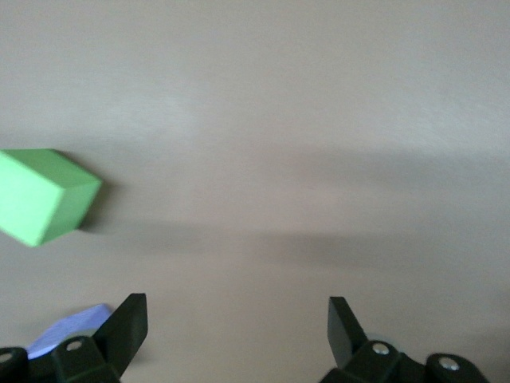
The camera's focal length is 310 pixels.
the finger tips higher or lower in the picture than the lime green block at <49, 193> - lower
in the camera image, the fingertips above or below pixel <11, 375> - above
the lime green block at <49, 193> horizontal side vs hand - left
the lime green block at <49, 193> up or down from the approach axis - up
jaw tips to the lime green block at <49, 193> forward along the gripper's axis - 8.7 cm
